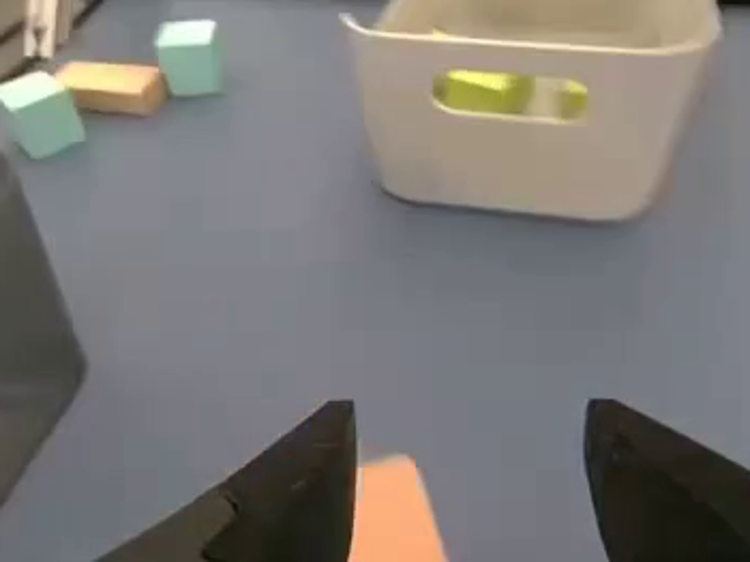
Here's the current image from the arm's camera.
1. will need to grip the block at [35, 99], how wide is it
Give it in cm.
3.4 cm.
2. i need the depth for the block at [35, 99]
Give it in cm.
33.7 cm.
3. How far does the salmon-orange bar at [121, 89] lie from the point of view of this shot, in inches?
14.6 in.
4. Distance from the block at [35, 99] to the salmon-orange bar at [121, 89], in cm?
4.8 cm.
